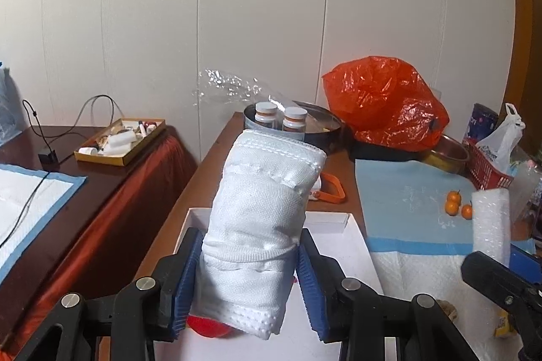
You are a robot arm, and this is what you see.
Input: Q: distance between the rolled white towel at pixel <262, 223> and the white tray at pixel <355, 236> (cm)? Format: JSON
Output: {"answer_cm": 30.7}
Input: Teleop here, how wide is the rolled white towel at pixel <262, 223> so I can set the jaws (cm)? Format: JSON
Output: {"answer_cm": 3.7}
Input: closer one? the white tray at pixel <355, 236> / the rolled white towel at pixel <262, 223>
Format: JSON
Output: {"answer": "rolled white towel"}
